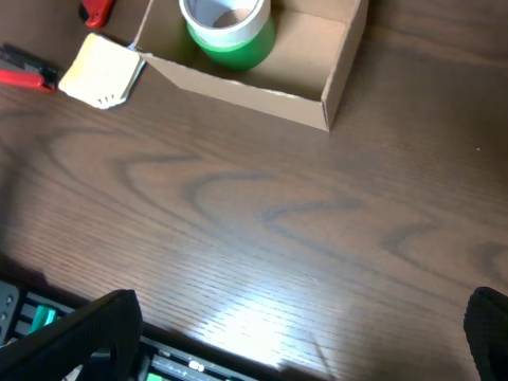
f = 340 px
The fingertips would draw level with the box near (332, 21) after a forward move of 0.37 meters.
To be in line with the box, the fingertips should slide 0.03 meters to the right.
The end-effector-frame vertical offset from the gripper line to the box comes out to 0.08 meters up.
